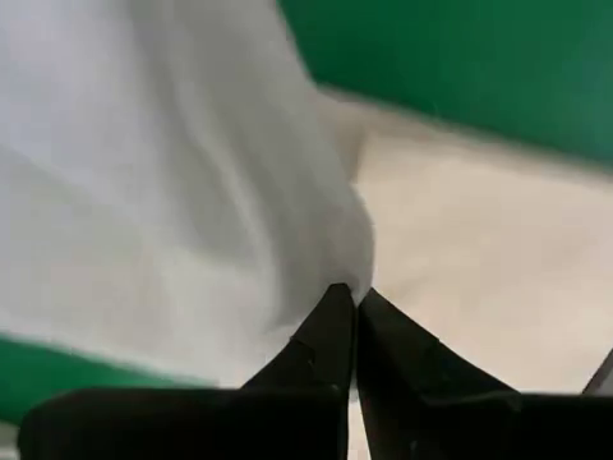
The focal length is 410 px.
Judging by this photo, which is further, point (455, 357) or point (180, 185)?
point (180, 185)

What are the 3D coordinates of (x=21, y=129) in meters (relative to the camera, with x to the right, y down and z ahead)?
(-0.110, -0.039, 0.156)

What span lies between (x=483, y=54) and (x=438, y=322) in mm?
117

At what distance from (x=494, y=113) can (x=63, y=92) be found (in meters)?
0.161

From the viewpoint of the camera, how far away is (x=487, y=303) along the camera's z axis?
0.631 feet

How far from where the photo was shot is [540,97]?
0.159 metres

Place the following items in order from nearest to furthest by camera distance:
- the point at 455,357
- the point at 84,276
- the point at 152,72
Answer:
1. the point at 455,357
2. the point at 152,72
3. the point at 84,276

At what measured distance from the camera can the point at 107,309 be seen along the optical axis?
189 mm

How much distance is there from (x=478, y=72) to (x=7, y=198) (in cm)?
19.4

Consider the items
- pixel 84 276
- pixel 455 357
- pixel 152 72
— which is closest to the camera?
pixel 455 357

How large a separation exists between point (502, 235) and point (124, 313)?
173 mm

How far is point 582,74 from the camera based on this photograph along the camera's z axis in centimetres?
15.6

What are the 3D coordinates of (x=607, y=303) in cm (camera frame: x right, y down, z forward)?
(14.1, 3.4, 19.4)

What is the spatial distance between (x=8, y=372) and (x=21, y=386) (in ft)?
0.035

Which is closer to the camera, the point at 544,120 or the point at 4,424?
the point at 544,120

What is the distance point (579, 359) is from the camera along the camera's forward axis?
0.207 meters

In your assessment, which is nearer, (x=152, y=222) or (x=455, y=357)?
(x=455, y=357)

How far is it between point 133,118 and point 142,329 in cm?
9.9

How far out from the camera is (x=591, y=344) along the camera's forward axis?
203 millimetres

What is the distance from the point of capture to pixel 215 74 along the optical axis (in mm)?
139

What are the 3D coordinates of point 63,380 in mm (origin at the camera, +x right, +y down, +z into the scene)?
(-132, 82, 219)

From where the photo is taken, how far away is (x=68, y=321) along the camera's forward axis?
0.630 ft

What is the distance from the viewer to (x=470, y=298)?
191 millimetres
